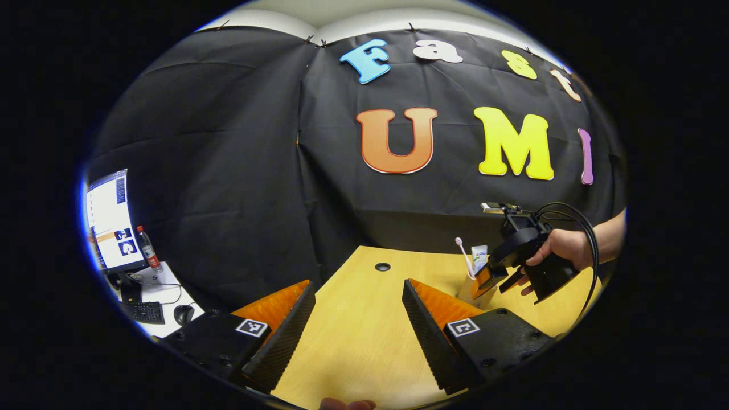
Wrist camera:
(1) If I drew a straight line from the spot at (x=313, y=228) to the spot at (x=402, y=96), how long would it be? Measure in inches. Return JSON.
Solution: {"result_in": 29.8}
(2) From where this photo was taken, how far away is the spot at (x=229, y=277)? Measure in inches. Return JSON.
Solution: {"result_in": 19.5}
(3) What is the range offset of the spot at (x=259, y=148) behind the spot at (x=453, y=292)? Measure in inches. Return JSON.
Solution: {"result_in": 6.5}
